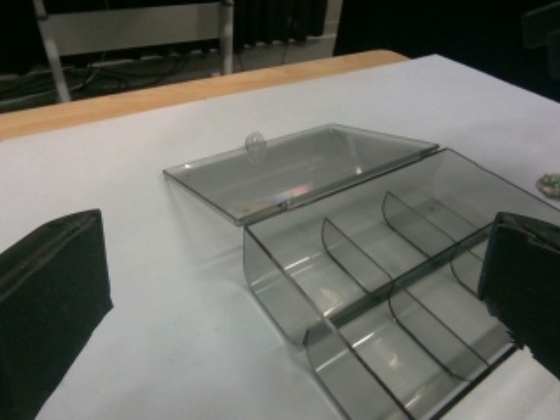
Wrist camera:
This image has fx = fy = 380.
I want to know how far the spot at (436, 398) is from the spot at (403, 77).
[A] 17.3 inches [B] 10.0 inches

A

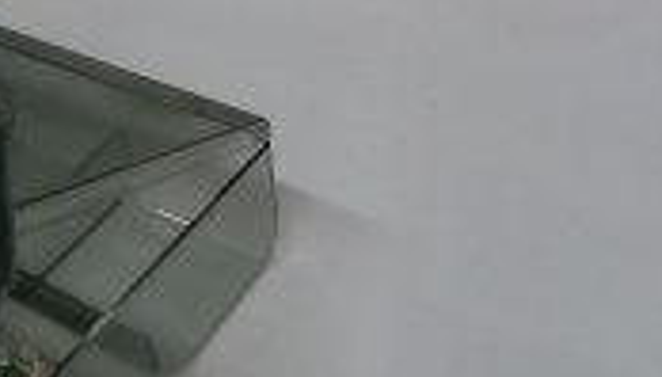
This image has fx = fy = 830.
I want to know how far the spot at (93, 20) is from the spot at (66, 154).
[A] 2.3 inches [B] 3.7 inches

B

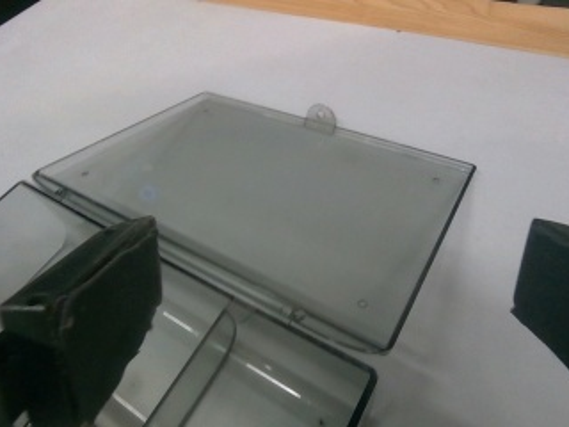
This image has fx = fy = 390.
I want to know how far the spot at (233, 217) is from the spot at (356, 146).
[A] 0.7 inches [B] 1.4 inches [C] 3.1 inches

C

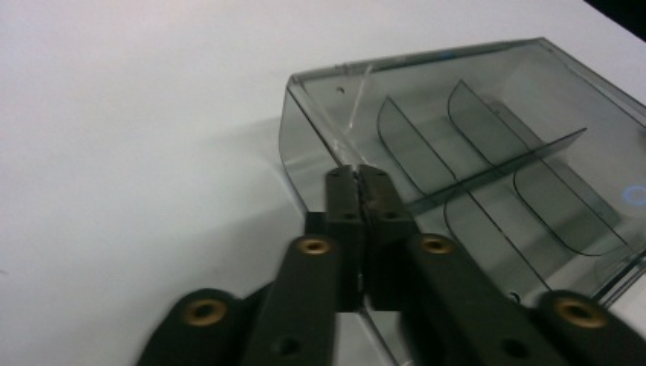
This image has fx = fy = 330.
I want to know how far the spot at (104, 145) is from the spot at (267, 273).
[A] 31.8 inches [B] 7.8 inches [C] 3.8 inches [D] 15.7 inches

C

